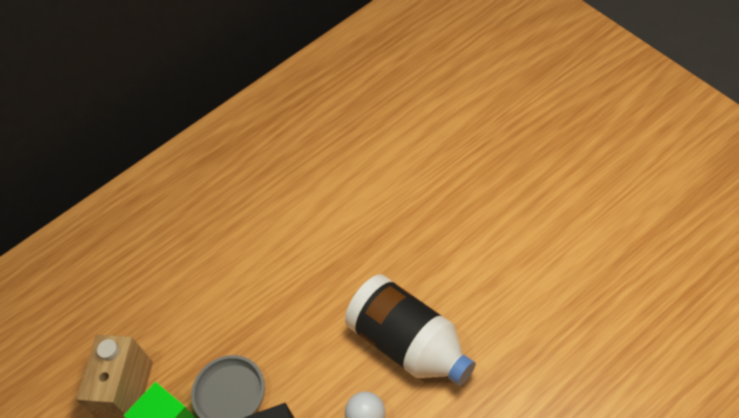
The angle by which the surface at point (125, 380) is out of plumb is 0°.
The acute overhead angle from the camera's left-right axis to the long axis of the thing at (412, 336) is 41°.
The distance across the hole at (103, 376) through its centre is 1 centimeter.
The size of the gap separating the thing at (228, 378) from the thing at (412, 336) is 11 centimeters.
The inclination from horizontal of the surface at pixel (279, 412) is 0°.
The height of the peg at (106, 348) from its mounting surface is 1 centimeter.
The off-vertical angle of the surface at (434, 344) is 52°.
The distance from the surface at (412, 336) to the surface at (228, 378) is 22 centimeters.
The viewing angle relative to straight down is 34°.
